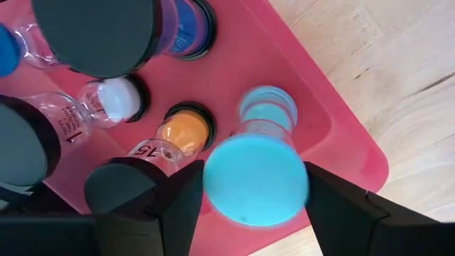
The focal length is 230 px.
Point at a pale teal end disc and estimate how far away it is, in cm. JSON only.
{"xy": [254, 171], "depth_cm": 9.0}
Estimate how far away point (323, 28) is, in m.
0.158
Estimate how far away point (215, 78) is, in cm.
18.2
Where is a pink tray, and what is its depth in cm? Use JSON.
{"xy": [258, 56], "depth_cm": 17.1}
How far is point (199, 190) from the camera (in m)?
0.094
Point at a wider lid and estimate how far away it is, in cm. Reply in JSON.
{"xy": [29, 137], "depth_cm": 10.3}
